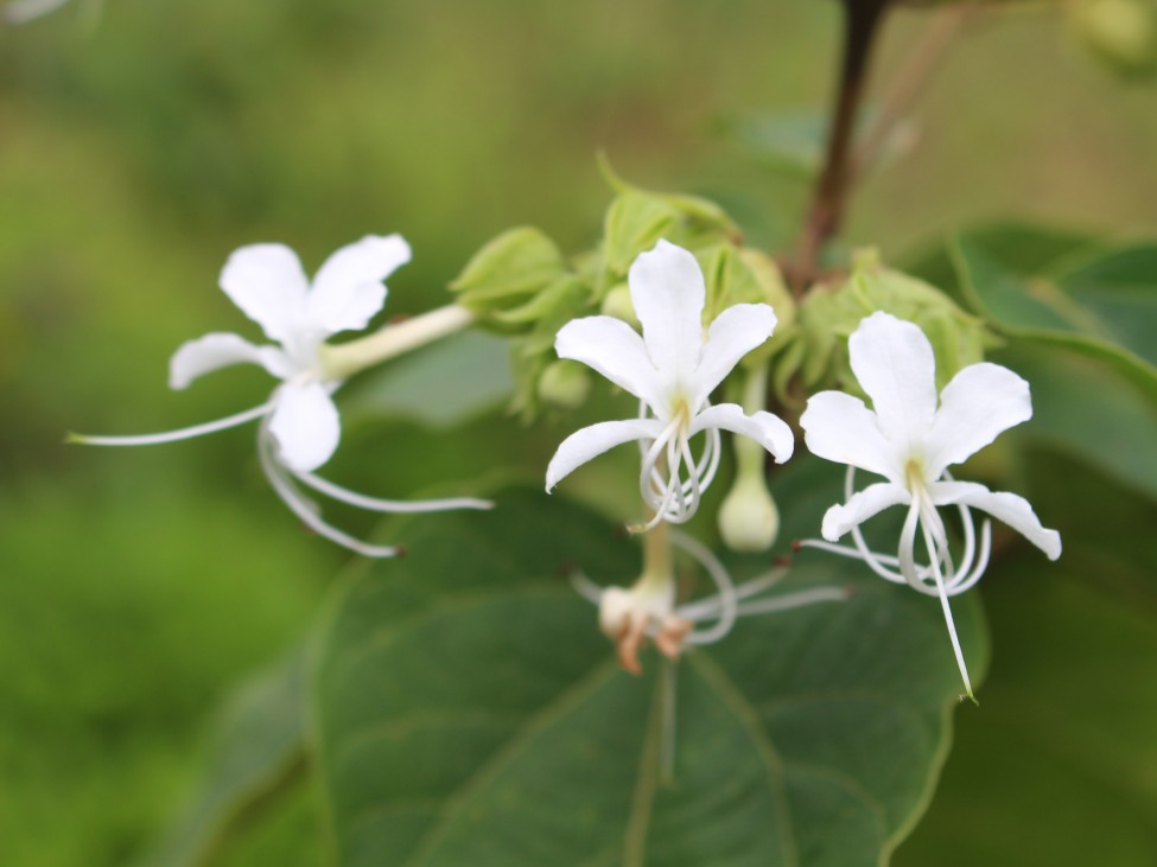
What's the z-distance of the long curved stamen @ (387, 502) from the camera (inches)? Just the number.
8.8
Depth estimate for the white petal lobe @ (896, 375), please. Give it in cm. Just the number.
19.7
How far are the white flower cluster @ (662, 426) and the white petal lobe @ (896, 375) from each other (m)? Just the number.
0.022
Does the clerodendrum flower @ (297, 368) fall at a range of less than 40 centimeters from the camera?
yes
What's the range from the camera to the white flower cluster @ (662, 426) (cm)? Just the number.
20.2
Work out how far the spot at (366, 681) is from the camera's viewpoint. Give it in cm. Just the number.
25.6
